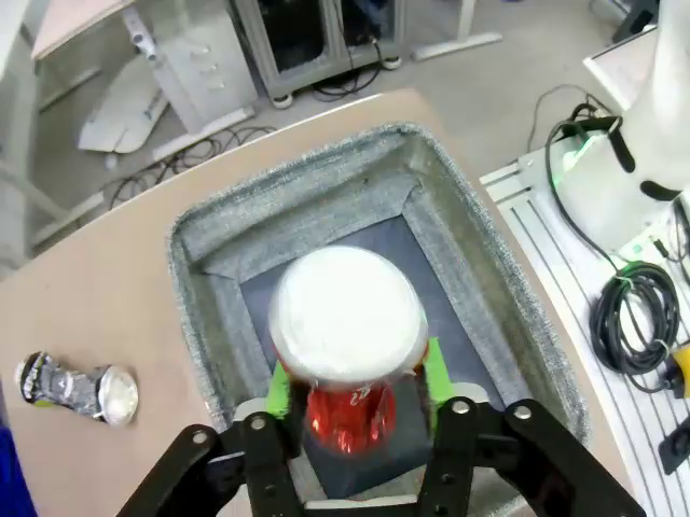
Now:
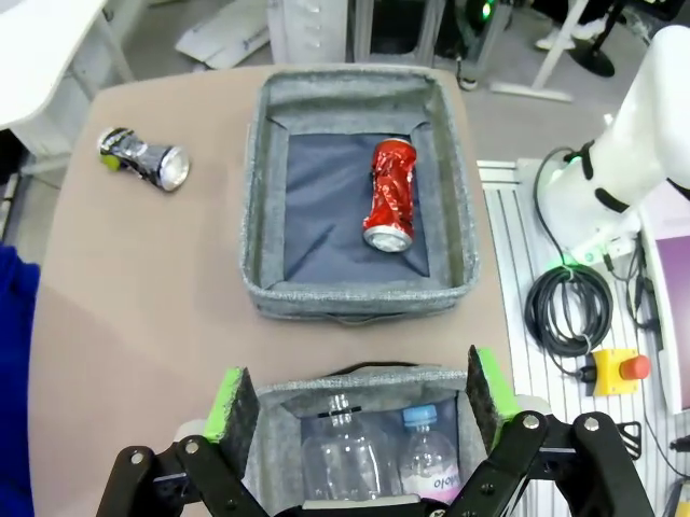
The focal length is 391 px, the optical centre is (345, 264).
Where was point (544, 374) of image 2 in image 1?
[632, 403]
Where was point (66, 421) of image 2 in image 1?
out of view
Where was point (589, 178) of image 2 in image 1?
[630, 171]
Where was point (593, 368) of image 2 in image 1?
[678, 371]
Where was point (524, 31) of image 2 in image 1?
out of view
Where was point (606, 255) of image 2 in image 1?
[657, 241]
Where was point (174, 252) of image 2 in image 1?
hidden
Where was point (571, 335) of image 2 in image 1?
[645, 347]
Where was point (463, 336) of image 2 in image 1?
hidden
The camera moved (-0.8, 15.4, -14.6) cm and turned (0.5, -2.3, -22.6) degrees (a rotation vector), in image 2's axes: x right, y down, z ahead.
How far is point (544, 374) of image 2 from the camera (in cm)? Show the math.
Same point in image 1: (632, 403)
Lens distortion: too large to triangulate
Estimated depth ≈ 53.0 cm
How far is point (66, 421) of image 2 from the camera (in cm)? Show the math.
Same point in image 1: out of view, so can't triangulate
Estimated depth ≈ 35.9 cm
